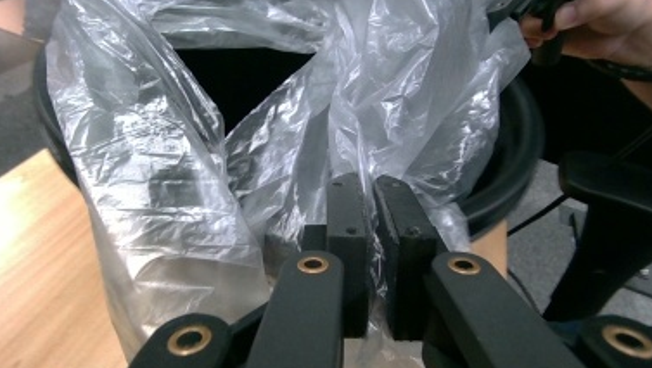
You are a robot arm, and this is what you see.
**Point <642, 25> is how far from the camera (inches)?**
around 11.5 inches

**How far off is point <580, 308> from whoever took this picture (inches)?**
around 20.2 inches

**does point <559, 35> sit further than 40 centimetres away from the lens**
no

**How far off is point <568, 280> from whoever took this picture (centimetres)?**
around 51.2 centimetres

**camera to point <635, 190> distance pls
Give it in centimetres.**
around 41.0 centimetres

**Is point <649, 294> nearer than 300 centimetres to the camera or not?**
yes

